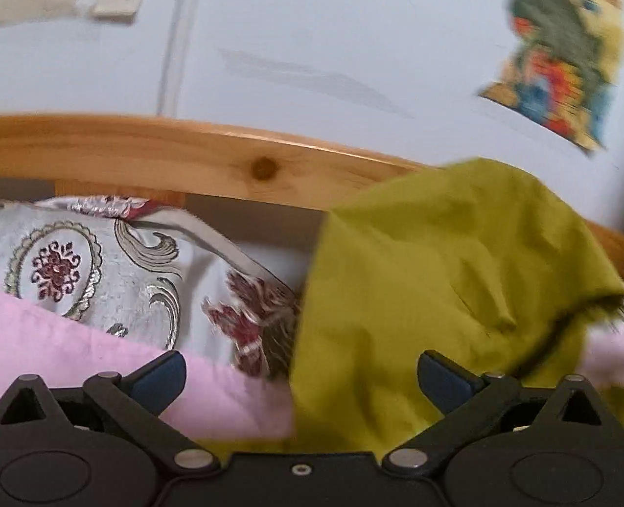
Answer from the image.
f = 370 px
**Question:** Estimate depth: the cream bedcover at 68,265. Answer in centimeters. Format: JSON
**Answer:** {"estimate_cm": 19.5}

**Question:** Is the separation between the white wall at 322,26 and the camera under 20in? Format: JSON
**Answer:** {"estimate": true}

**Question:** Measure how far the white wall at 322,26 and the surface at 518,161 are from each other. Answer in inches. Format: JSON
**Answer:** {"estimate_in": 10.5}

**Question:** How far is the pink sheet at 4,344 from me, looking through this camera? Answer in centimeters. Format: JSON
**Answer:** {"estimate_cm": 13.1}

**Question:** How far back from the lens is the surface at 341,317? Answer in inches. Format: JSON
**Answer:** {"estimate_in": 7.6}

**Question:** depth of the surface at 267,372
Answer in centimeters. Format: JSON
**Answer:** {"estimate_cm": 25.5}

